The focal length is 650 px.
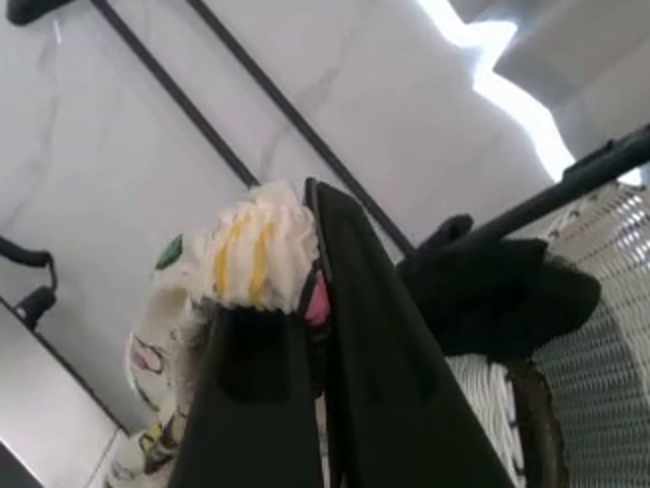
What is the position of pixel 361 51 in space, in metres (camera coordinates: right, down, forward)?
(0.064, -0.360, 1.220)

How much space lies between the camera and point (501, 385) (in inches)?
22.22

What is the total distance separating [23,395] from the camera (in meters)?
0.613

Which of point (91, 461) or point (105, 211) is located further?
point (105, 211)

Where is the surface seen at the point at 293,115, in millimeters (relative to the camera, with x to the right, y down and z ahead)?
(-58, -224, 1123)

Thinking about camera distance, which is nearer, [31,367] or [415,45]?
[31,367]

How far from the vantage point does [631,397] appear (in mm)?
816

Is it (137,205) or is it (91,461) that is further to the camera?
(137,205)

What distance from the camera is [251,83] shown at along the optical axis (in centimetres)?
111.6

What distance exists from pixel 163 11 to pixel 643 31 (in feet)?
2.578

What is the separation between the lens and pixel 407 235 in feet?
3.751

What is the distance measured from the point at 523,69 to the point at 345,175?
1.380ft

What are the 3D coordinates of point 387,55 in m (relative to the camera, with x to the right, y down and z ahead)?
(0.113, -0.357, 1.238)

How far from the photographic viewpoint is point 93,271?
92.6 centimetres

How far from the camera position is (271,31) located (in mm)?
1164

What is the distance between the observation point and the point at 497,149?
4.148 feet

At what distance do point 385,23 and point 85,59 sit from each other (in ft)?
1.874

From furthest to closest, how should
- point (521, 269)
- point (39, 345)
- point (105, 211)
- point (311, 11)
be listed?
point (311, 11) → point (105, 211) → point (39, 345) → point (521, 269)

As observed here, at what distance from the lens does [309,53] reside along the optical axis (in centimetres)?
118.0

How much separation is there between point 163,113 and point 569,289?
0.717 m

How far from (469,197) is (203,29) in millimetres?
561

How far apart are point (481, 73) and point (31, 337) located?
3.249 feet

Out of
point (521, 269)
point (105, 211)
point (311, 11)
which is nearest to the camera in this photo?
point (521, 269)
